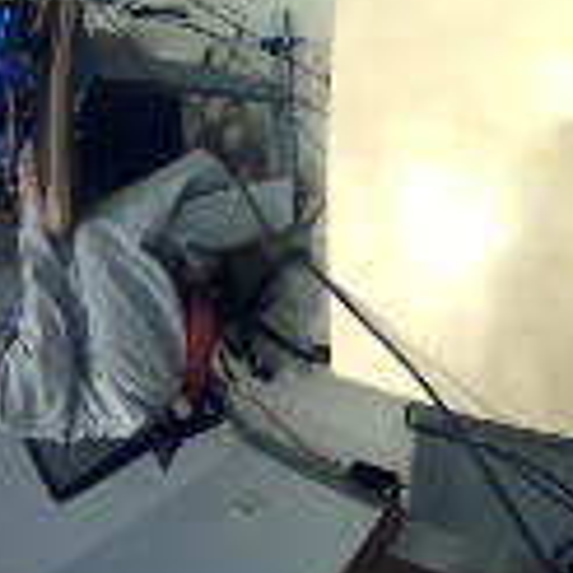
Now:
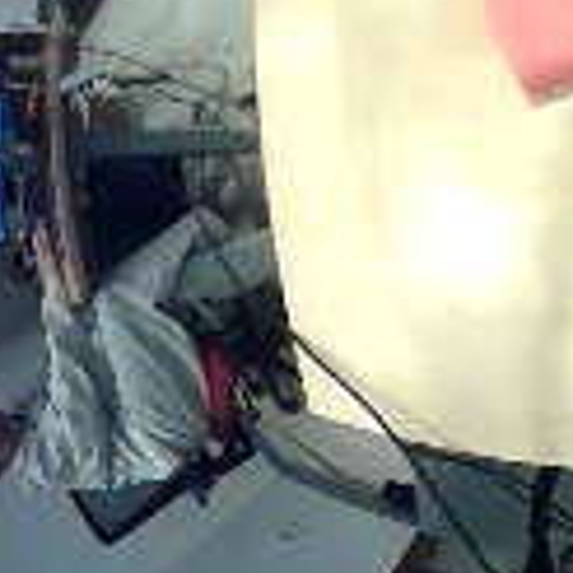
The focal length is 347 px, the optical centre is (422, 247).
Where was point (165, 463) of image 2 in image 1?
[130, 420]
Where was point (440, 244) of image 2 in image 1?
[549, 181]
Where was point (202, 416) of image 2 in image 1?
[176, 374]
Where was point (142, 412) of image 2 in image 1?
[112, 361]
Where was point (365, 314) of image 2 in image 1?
[436, 256]
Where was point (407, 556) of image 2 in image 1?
[369, 540]
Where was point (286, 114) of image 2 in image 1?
[374, 17]
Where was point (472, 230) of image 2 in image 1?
out of view
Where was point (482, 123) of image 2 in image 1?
out of view
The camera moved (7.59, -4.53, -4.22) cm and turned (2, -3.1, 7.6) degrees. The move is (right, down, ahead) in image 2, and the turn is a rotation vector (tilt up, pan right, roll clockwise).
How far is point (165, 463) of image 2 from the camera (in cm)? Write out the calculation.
Match in image 1: (130, 420)
Lens distortion: too large to triangulate
Depth by eye ~ 74.1 cm
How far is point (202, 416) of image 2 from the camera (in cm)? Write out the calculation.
Match in image 1: (176, 374)
Lens distortion: too large to triangulate
Depth by eye ~ 83.9 cm
